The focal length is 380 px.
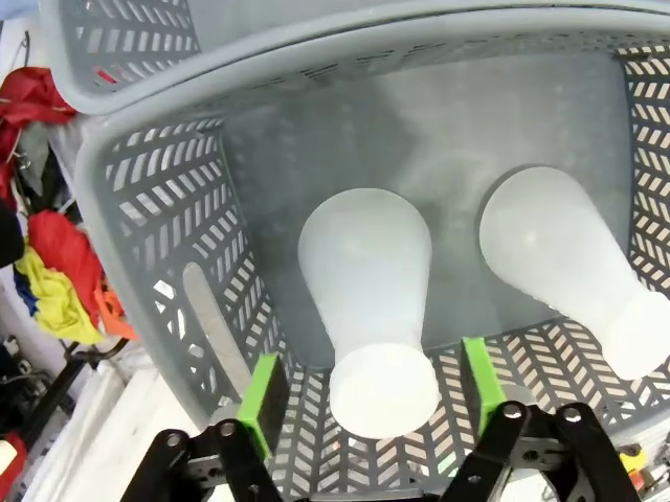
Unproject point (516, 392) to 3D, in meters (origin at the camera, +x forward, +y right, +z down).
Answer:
(0.105, 0.056, 0.043)

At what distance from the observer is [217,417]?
113 millimetres

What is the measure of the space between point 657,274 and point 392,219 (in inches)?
8.22

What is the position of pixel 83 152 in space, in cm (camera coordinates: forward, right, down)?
(10.6, -8.7, -3.6)

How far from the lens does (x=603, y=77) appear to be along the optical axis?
19.1 cm

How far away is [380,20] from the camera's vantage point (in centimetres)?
8.6

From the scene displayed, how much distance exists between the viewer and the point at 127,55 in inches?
4.99

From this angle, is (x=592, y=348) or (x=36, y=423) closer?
(x=592, y=348)

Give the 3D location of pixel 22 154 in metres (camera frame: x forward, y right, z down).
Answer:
(0.917, -1.049, -0.343)

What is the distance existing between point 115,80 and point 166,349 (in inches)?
4.30

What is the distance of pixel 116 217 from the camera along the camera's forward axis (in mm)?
125

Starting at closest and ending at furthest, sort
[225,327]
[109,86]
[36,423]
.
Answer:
[109,86] < [225,327] < [36,423]

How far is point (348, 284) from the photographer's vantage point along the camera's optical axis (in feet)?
0.57

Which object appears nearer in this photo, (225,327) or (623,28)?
(623,28)

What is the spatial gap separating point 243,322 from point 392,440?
0.12 meters

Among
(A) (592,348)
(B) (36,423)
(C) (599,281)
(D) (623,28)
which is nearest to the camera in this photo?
(D) (623,28)

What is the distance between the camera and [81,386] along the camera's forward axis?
1.49 meters

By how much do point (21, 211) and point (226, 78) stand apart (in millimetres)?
1428

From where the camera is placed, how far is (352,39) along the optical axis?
0.09m

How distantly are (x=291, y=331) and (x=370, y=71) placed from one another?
186 mm

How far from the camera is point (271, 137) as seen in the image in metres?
0.22

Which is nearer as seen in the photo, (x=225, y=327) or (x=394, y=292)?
(x=394, y=292)
